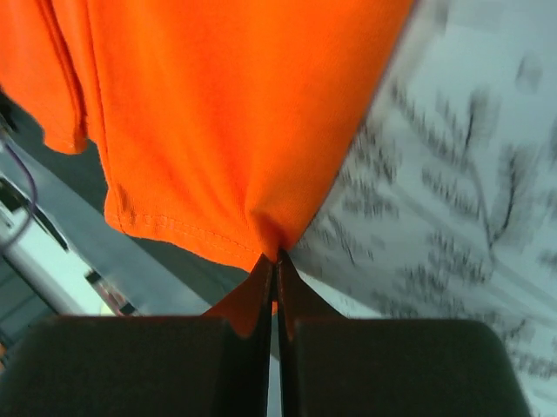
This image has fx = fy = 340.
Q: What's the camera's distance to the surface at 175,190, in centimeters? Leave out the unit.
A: 15.8
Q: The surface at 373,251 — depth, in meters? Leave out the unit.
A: 0.111
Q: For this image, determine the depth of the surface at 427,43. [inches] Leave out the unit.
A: 2.5
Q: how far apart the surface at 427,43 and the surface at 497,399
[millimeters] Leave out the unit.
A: 60
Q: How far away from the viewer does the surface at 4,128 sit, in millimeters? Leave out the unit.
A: 365
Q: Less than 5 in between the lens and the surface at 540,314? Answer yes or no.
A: yes
